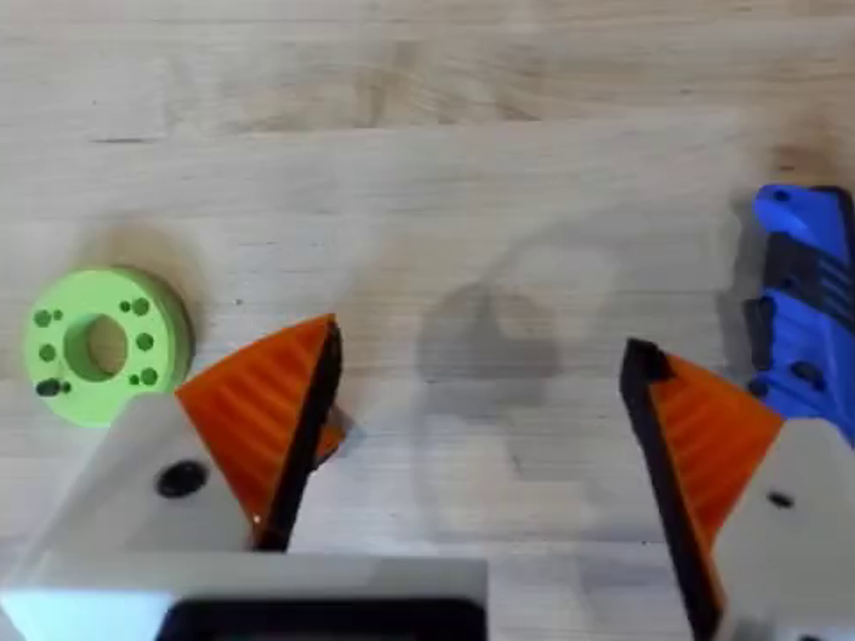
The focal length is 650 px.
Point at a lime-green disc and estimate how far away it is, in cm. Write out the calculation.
Position in the image: (84, 392)
Edges: (32, 381), (176, 300)
Apparent size = sqrt((176 - 32)^2 + (381 - 300)^2) = 165 px
Actual size ≈ 9.0 cm
Distance = focal length * actual size / apparent size = 650 * 9.0 / 165 = 35.5 cm
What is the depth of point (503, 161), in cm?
34.7
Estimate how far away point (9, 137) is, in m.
0.376
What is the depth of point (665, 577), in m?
0.344
